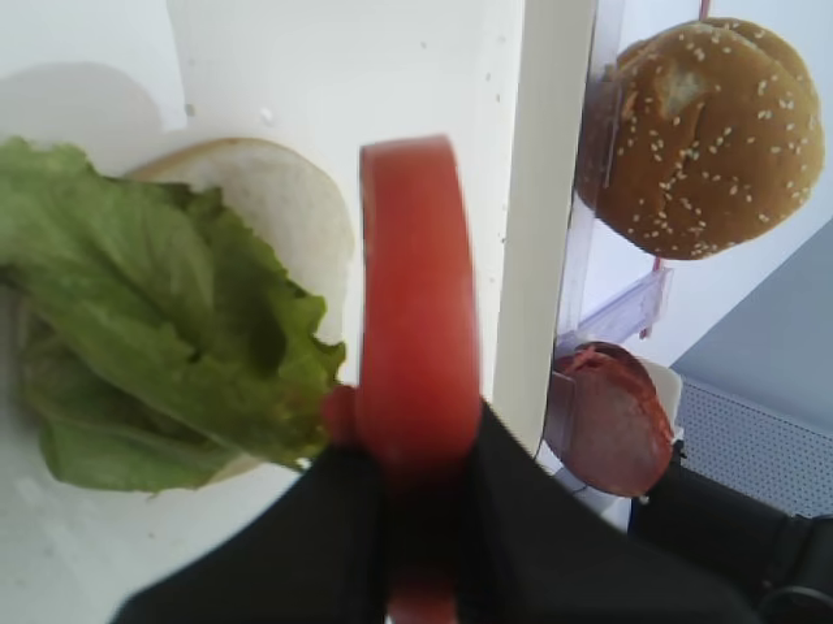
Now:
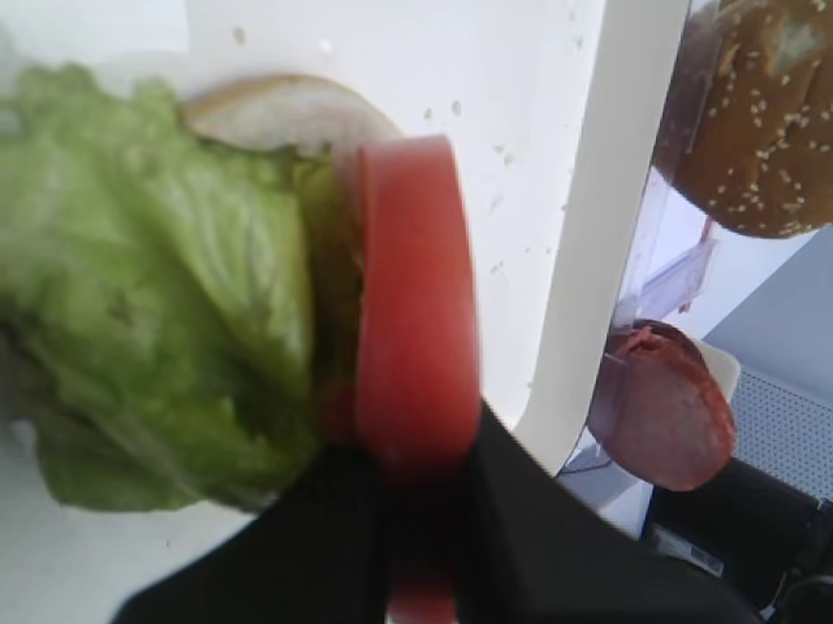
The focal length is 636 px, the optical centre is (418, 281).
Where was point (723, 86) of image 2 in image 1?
[627, 129]
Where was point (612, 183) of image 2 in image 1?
[541, 217]
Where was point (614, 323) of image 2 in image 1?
[560, 344]
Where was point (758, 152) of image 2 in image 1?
[661, 184]
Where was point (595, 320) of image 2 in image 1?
[540, 341]
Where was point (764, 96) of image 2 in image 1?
[661, 136]
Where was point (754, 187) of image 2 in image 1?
[662, 215]
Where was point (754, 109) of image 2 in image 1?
[654, 147]
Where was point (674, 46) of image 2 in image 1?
[580, 97]
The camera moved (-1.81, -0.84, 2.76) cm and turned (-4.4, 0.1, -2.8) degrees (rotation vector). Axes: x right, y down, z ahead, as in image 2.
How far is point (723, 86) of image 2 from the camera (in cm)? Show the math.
Match in image 1: (627, 129)
Lens distortion: small
Corrected for the turn = (627, 129) rotated by (4.4, -0.1, 2.8) degrees = (639, 87)
Parallax in x = 639 - 723 = -84 px
Pixels from centre = 639 - 418 = 221 px
Depth = (focal length * move right - pixels from centre * move ahead) / parallax = (636 * (-1.81) - 221 * 2.76) / (-84) = (-1151.16 - 609.96) / (-84) = -1761.12 / (-84) = 21.0 cm
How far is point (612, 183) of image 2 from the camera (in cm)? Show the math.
Match in image 1: (541, 217)
Lens distortion: small
Corrected for the turn = (541, 217) rotated by (4.4, -0.1, 2.8) degrees = (545, 173)
Parallax in x = 545 - 612 = -67 px
Pixels from centre = 545 - 418 = 127 px
Depth = (focal length * move right - pixels from centre * move ahead) / parallax = (636 * (-1.81) - 127 * 2.76) / (-67) = (-1151.16 - 350.52) / (-67) = -1501.68 / (-67) = 22.4 cm
